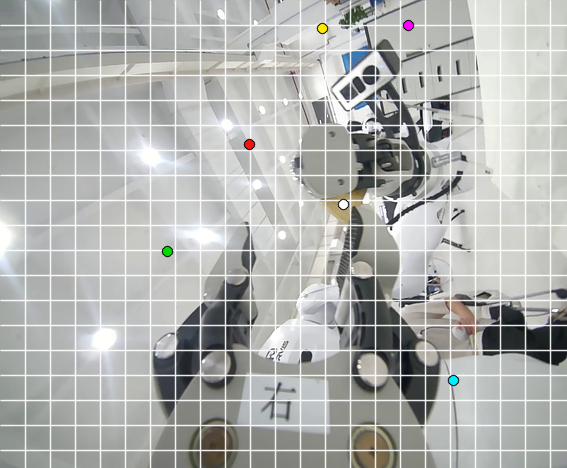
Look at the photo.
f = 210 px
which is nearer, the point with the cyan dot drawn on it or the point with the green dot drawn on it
the point with the cyan dot drawn on it
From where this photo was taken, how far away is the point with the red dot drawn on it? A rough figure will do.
4.7 meters
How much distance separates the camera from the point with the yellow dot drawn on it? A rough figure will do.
5.0 meters
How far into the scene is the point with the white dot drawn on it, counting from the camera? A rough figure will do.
0.2 meters
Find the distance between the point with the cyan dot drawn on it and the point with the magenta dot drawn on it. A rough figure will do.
2.1 meters
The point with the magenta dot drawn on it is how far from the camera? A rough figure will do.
1.4 meters
